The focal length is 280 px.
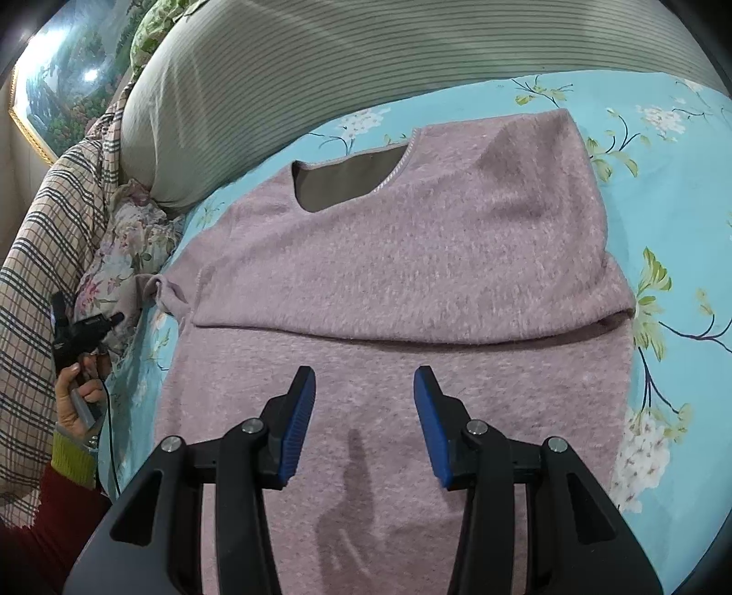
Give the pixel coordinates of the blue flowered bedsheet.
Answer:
(664,160)

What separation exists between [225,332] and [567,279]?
0.32 m

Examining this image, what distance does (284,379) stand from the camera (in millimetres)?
215

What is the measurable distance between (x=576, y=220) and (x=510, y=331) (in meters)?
0.09

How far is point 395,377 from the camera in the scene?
0.568ft

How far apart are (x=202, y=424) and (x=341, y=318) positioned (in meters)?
0.18

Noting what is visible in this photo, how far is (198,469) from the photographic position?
0.200 feet

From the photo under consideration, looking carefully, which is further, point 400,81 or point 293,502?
point 400,81

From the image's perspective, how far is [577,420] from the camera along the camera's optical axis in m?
0.10

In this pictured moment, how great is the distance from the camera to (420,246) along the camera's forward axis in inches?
8.32

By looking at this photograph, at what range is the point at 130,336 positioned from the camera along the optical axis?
49.7 cm

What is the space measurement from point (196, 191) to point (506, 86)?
62.9cm

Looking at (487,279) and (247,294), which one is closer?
(487,279)

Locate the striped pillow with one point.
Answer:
(320, 60)

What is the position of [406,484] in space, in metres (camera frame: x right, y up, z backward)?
(0.025, -0.105, -0.136)

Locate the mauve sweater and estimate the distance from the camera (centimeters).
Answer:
(398, 275), 20.7 centimeters

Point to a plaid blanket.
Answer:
(41, 256)

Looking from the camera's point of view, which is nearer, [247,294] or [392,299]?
[392,299]

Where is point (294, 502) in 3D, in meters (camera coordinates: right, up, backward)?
(-0.049, -0.143, -0.157)

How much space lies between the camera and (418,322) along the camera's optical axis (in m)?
0.18

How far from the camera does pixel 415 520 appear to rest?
121mm
